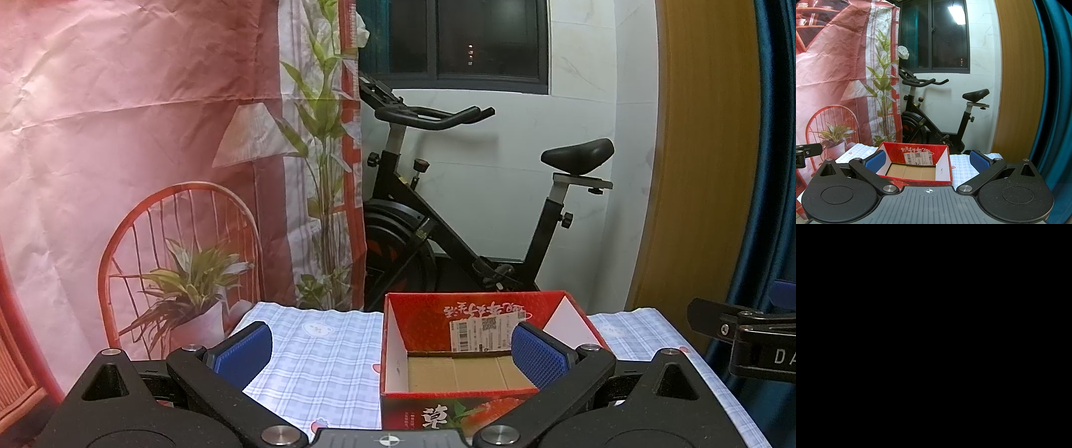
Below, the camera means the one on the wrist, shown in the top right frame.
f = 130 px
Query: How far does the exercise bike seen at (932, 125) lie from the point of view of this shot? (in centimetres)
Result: ~129.4 centimetres
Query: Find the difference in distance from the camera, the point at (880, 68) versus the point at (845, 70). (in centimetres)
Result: ~28.3 centimetres
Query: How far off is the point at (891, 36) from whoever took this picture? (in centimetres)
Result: ~94.9 centimetres
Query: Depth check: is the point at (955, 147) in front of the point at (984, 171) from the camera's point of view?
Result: no
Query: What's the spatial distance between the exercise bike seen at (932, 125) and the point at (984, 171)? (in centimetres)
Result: ~122.4 centimetres
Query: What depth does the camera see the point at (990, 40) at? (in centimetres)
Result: ~105.6 centimetres
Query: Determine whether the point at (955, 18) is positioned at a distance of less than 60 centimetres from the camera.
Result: no
